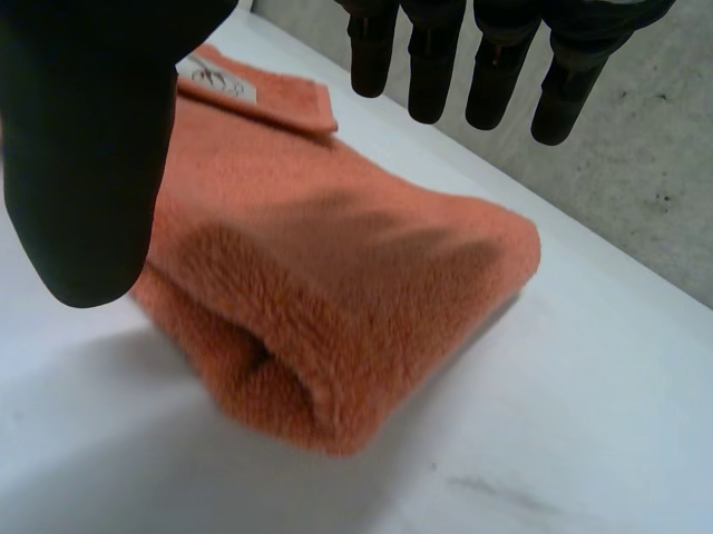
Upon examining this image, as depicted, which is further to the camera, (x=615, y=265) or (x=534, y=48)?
(x=534, y=48)

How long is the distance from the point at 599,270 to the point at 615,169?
19.0 centimetres

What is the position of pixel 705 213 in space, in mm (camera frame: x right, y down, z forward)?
(403, -58, 496)

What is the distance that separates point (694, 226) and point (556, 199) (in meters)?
0.155

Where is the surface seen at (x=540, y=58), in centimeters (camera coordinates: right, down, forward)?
(24.6, -26.9, 56.9)

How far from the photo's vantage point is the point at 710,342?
0.376 meters

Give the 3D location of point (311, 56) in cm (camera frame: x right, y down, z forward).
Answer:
(-6.8, -34.5, 72.6)

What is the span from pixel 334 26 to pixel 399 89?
0.178m

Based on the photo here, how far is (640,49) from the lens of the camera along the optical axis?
0.506 metres

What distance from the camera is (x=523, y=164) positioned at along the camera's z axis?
60.7 centimetres

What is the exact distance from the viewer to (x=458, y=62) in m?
0.633

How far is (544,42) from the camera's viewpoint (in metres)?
0.563

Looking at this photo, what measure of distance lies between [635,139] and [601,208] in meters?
0.089

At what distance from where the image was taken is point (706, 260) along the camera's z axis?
50.2cm

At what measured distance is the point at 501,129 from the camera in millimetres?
615

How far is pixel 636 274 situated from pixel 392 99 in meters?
0.434

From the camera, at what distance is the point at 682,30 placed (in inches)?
18.91

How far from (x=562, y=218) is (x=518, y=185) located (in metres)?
0.080

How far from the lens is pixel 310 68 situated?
2.081 ft

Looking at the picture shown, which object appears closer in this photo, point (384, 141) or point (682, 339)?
point (682, 339)

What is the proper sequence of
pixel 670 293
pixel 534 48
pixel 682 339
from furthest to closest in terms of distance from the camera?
pixel 534 48 → pixel 670 293 → pixel 682 339

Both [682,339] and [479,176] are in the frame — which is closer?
[682,339]

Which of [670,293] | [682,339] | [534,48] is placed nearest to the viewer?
[682,339]
